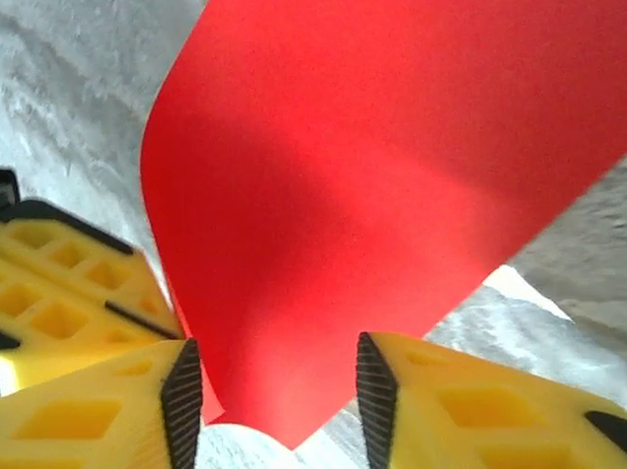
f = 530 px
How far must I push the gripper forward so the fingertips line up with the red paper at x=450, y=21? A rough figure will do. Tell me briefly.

Approx. 1 inch.

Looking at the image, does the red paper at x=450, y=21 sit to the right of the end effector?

yes

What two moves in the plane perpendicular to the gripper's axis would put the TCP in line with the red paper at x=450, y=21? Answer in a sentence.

Shift 3.1 cm right and 5.3 cm up.

